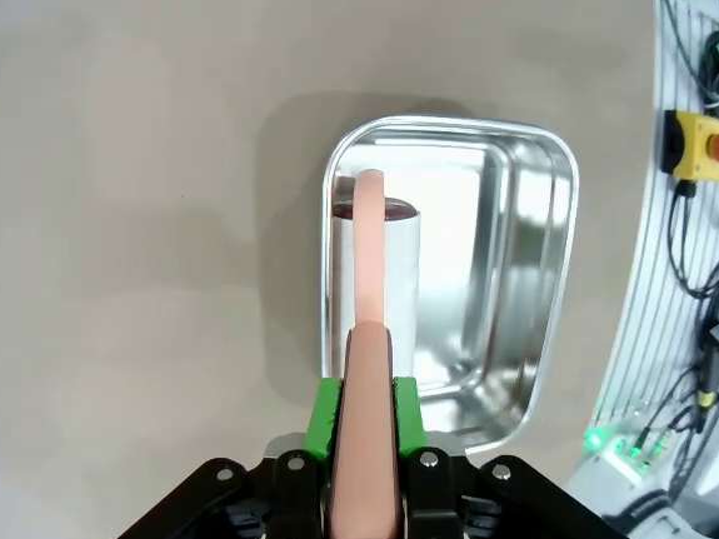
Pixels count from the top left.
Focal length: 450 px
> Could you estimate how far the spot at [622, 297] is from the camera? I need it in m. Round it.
0.31
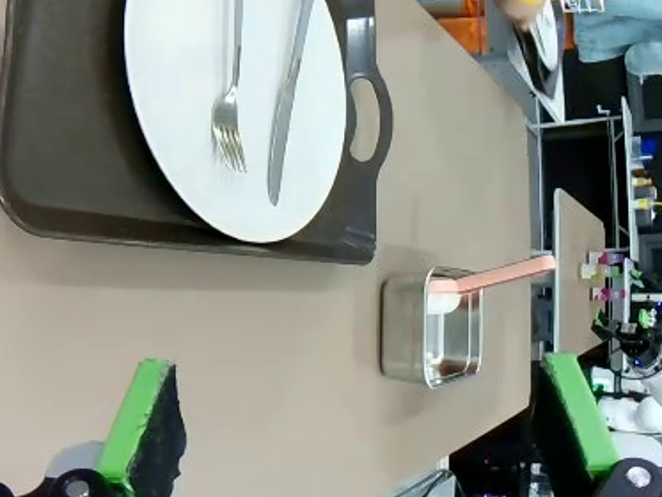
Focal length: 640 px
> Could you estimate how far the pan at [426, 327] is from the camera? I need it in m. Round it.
0.64
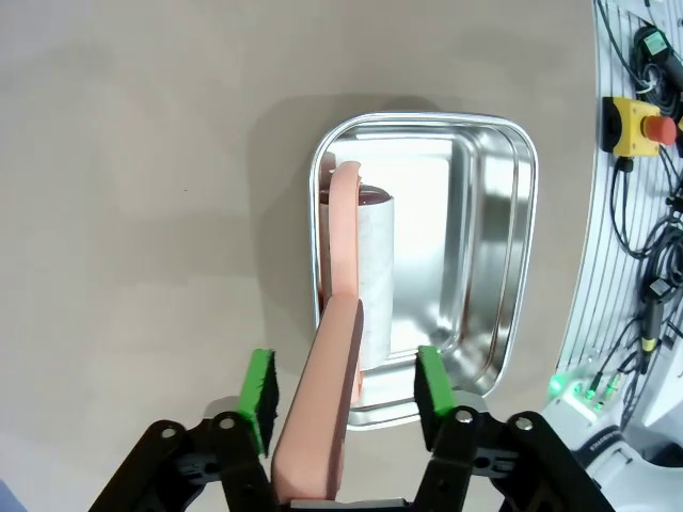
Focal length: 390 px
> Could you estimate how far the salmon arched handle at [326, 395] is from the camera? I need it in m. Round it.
0.13
